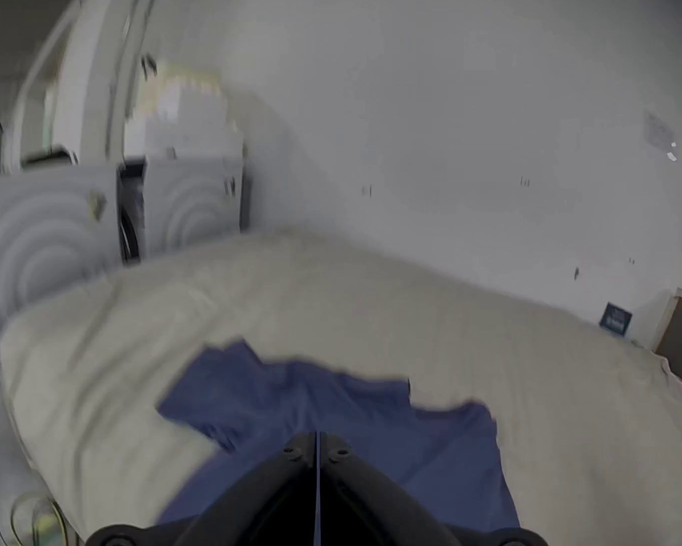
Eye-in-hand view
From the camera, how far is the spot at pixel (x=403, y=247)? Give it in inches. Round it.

Depth: 48 in.

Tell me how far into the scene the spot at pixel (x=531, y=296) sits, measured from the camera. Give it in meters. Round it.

1.03 m, roughly.

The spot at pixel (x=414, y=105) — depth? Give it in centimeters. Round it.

Maybe 104 cm.

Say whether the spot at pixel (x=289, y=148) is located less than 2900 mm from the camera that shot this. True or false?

true

